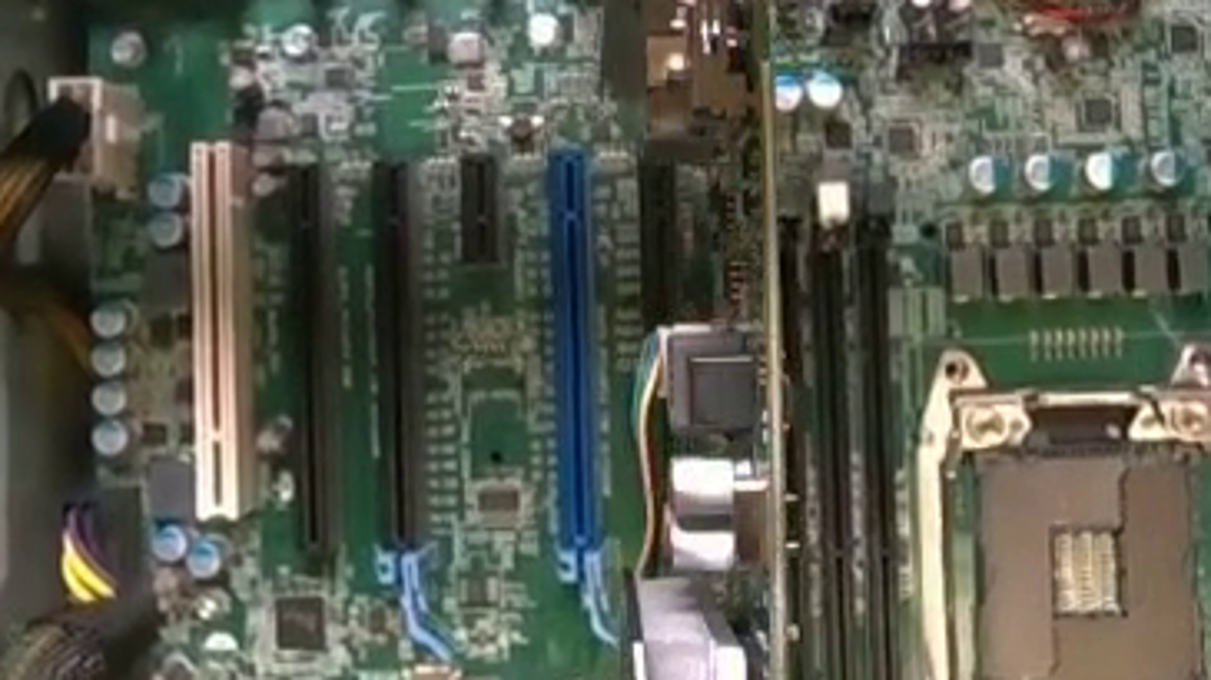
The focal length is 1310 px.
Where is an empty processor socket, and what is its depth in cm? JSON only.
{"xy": [1089, 572], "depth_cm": 29.9}
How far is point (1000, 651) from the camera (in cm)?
29.8
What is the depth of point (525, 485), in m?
0.308
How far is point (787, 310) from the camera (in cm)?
30.3
